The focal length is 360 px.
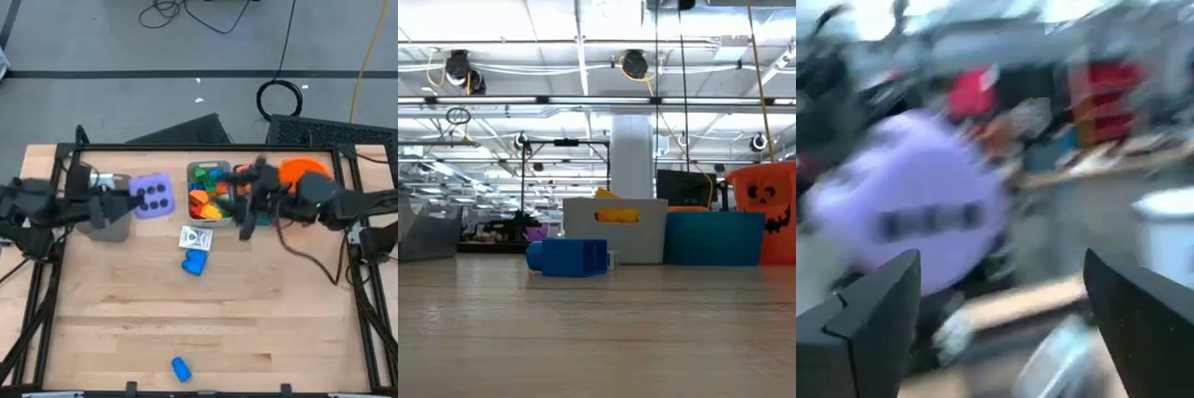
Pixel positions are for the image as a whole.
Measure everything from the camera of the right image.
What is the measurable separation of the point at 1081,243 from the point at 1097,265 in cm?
307.6

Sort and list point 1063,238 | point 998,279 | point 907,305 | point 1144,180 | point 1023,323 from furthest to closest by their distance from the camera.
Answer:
point 1144,180
point 1063,238
point 998,279
point 1023,323
point 907,305

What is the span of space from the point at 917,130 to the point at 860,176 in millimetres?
37

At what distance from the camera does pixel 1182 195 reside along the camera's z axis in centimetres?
209.4

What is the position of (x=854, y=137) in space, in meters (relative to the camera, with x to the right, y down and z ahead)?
(-0.104, -0.045, 0.256)

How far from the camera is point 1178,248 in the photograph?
1.985 meters

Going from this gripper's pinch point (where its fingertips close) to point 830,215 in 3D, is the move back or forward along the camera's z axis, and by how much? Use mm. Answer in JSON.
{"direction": "forward", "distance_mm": 51}

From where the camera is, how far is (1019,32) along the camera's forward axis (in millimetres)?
4563

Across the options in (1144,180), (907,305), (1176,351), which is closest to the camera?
(1176,351)

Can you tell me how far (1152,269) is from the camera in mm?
2123

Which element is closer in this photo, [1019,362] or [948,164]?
[948,164]

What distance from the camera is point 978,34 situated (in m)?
4.471

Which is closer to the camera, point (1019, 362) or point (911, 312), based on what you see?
point (911, 312)

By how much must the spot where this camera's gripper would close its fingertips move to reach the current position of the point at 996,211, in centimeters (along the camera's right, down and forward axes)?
(-0.1, -1.2, 9.4)

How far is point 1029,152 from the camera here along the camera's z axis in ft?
7.425

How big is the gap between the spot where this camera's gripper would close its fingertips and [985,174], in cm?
9.0

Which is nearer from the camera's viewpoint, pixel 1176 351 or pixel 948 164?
pixel 1176 351

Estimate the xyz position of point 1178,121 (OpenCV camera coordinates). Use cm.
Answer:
(169.7, -71.7, 347.1)

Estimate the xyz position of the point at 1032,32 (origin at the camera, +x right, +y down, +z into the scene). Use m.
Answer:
(0.459, -2.114, 4.594)

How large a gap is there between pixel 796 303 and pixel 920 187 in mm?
2915

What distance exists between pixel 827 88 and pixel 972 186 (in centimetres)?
16.7

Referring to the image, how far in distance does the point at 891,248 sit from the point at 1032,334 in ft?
1.681

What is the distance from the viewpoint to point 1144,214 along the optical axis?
203.3 centimetres

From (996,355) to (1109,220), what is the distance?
3.078 metres

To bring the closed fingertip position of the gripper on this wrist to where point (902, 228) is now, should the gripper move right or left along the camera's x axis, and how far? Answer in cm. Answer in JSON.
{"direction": "left", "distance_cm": 4.8}

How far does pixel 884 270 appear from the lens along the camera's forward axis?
0.086 metres

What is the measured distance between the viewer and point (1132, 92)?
364.3 cm
